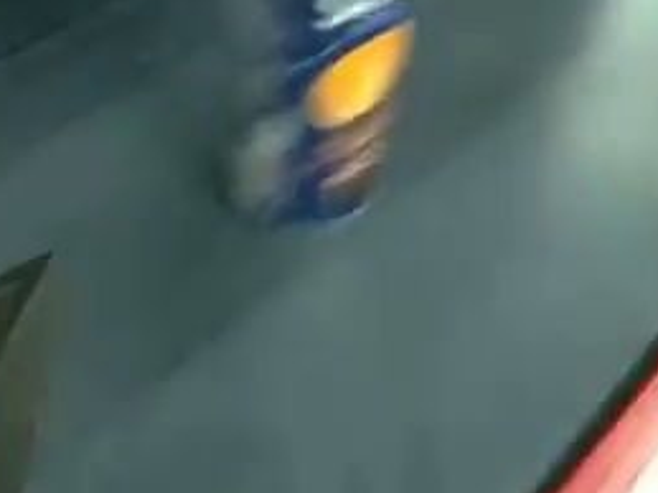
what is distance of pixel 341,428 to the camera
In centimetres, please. It's about 32.1 centimetres away.
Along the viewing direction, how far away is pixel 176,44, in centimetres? Approximately 46.3 centimetres.
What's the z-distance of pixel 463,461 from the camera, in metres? Close to 0.312 metres.
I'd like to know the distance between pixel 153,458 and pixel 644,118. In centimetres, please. Roughly 31.0 centimetres in a straight line.
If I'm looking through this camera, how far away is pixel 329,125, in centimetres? Roughly 34.6 centimetres from the viewpoint.
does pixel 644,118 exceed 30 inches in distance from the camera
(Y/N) N.
